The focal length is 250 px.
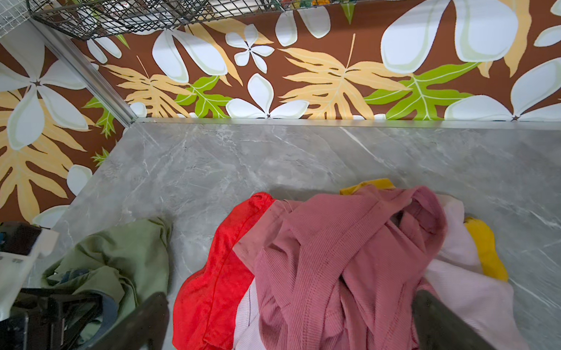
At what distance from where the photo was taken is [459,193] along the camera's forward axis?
1.250ft

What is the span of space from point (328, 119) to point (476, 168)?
29.8 centimetres

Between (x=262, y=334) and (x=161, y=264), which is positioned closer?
(x=262, y=334)

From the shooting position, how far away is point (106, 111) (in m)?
0.74

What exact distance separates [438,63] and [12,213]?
3.025 ft

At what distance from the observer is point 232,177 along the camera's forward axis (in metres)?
0.53

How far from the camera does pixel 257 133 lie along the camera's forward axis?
0.58 metres

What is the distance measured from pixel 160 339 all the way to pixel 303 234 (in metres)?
0.21

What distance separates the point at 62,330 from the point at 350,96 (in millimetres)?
551

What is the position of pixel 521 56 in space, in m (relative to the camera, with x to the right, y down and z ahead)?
(0.371, -0.171, 0.358)

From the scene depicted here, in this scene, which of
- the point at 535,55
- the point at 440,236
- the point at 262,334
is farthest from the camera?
the point at 535,55

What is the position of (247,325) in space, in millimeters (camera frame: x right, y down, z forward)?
(-39, 170, 306)

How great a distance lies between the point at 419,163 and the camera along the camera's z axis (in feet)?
1.40

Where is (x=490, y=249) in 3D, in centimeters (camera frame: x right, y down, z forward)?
(27.6, 9.1, 31.7)

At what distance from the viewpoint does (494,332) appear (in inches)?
9.13

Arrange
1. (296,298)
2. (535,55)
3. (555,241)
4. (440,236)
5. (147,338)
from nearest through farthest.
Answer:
1. (147,338)
2. (296,298)
3. (440,236)
4. (555,241)
5. (535,55)

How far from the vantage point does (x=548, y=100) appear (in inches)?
15.57

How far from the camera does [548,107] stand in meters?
0.41

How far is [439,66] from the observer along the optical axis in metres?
0.41

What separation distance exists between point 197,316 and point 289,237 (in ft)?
0.52

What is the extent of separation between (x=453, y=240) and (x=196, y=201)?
17.47 inches

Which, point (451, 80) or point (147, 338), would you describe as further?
point (451, 80)
